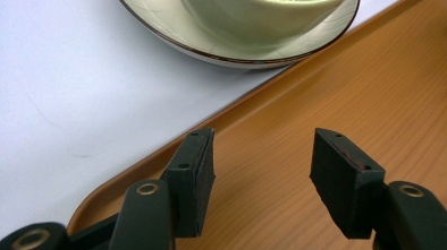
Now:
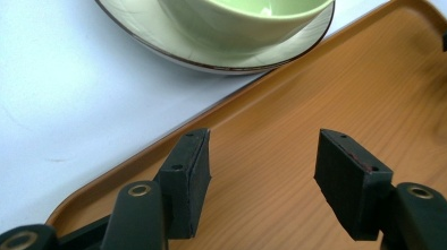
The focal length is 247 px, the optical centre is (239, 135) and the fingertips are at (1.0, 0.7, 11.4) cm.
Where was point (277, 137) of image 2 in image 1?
[298, 135]
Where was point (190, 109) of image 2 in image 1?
[211, 105]
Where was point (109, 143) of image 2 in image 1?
[133, 139]
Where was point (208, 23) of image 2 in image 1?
[228, 14]
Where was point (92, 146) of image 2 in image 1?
[117, 143]
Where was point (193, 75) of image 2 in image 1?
[214, 71]
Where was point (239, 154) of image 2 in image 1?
[256, 154]
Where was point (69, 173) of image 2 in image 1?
[96, 170]
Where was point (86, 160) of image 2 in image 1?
[112, 156]
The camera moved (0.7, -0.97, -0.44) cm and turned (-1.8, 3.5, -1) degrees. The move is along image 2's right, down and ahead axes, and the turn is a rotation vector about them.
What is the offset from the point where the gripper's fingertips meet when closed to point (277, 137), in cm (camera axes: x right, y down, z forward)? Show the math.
Match in image 1: (298, 135)
Lens distortion: small
With the camera's turn undone = (298, 135) rotated by (1.8, -3.5, 1) degrees = (282, 128)
Shift in y = 128 - 137 = -9 px, too small to triangulate
Depth by eye ≈ 21.8 cm
Right of the camera = (x - centre x) · depth / focal length = (277 - 239) · 21.8 / 247 = 3.4 cm
Down from the camera = (y - centre y) · depth / focal length = (137 - 135) · 21.8 / 247 = 0.2 cm
From the fingertips = (right, down, depth) - fingertips = (3.4, 0.2, 21.8) - (1.0, 0.7, 11.4) = (2.4, -0.5, 10.4) cm
Would the fingertips close on that exact spot? no
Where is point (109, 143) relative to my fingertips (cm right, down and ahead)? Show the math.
Match in image 1: (133, 139)
Lens distortion: small
With the camera's turn undone = (133, 139) rotated by (1.8, -3.5, 1) degrees = (115, 129)
Shift in y = 129 - 143 = -14 px
Pixels from centre = 129 - 135 = -6 px
Depth = (focal length · move down - pixels from centre · move ahead) / shift = (247 · (-0.97) - (-6) · (-0.44)) / (-14) = (-239.59 - 2.64) / (-14) = -242.23 / (-14) = 17.3 cm
Right of the camera = (x - centre x) · depth / focal length = (109 - 239) · 17.3 / 247 = -9.1 cm
Down from the camera = (y - centre y) · depth / focal length = (143 - 135) · 17.3 / 247 = 0.6 cm
From the fingertips = (right, down, depth) - fingertips = (-9.1, 0.6, 17.3) - (1.0, 0.7, 11.4) = (-10.1, -0.1, 5.9) cm
Would the fingertips close on that exact spot? no
